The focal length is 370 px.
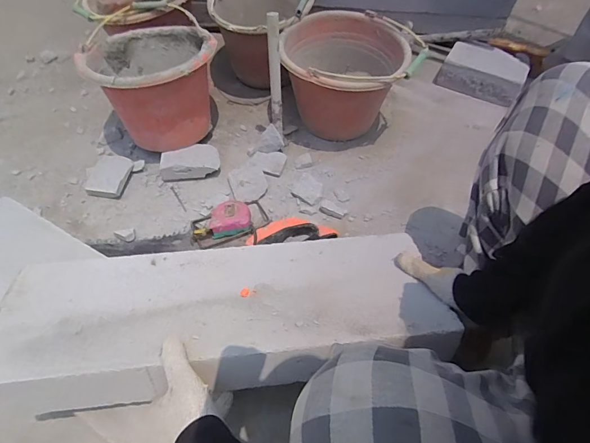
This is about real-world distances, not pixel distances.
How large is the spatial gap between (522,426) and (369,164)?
0.68m

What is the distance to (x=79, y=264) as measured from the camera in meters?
0.55

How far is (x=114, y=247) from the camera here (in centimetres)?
74.5

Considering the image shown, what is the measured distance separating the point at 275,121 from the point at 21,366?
2.105ft

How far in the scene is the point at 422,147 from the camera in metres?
0.90

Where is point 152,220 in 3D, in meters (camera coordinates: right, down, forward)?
(-0.301, -0.003, 0.792)

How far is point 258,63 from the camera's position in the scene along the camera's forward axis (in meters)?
0.98

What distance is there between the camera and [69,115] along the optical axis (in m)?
0.97

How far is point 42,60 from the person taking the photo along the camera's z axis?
3.609 ft

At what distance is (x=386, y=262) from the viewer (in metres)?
0.57

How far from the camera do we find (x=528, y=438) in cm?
23.8

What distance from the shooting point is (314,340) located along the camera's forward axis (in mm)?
455

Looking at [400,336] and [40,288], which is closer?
[400,336]

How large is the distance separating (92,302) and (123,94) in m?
0.42

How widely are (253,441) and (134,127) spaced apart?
641 millimetres

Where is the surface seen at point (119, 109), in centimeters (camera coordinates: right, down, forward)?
(-35.8, -22.9, 76.3)

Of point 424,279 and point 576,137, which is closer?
point 576,137

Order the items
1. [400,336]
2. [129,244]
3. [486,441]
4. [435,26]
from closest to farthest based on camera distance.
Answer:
[486,441] → [400,336] → [129,244] → [435,26]

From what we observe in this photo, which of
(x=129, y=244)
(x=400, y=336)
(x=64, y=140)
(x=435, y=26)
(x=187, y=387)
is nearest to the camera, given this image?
(x=187, y=387)

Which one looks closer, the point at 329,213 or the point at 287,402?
the point at 287,402

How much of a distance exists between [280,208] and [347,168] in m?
0.19

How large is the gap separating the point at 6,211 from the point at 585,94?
91.0 cm

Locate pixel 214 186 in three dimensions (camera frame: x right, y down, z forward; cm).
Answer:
(-18.1, -7.8, 84.0)
